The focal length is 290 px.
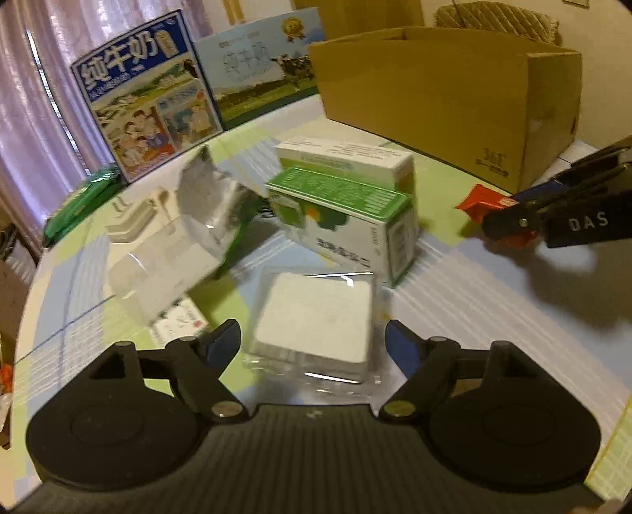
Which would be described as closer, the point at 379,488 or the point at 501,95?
the point at 379,488

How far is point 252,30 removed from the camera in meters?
0.44

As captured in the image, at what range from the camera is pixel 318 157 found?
20.6cm

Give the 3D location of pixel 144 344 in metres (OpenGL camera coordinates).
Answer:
(-0.139, -0.075, -0.206)

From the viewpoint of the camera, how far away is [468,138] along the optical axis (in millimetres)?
234

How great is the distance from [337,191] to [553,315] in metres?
0.17

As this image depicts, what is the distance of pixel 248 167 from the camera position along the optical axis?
0.39 metres

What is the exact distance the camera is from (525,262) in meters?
0.17

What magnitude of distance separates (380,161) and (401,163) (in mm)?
13

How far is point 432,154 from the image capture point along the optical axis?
29.4 centimetres

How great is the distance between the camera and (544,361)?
4.86 inches

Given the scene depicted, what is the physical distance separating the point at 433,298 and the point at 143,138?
541 millimetres

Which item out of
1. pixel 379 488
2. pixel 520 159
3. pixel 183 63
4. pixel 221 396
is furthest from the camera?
pixel 183 63

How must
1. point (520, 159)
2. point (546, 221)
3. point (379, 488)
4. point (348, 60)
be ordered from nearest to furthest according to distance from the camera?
point (379, 488) < point (546, 221) < point (520, 159) < point (348, 60)

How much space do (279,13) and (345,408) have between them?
2.956 feet

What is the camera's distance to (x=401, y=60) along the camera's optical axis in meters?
0.24

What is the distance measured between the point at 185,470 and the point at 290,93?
2.086 ft

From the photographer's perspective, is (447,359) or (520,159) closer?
(447,359)

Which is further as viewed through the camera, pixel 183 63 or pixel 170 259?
pixel 183 63

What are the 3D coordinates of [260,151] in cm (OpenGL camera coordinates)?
(-8.0, 15.1, -41.8)

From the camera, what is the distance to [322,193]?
0.19 meters

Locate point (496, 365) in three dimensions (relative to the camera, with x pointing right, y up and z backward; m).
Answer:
(0.056, -0.035, -0.074)

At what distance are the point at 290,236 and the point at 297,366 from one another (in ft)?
0.43
